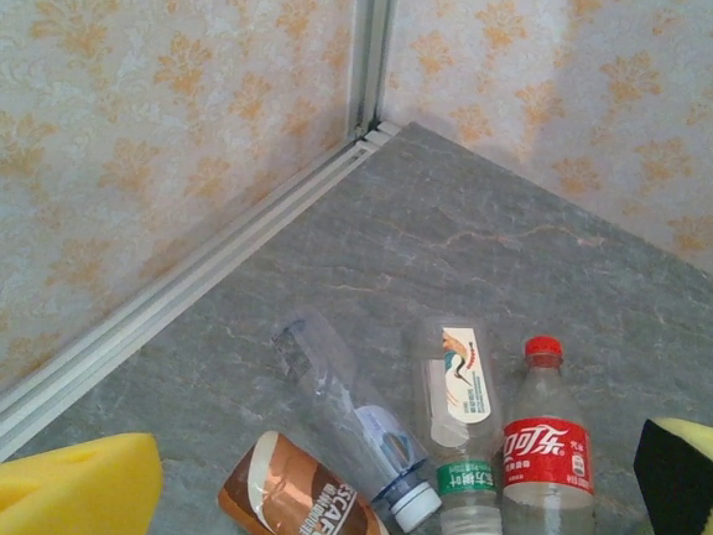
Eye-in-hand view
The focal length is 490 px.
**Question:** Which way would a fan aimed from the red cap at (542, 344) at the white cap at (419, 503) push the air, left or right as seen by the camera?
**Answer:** left

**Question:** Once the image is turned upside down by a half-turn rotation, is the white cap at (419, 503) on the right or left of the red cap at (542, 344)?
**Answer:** right

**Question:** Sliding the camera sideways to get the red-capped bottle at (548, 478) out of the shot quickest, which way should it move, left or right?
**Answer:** left

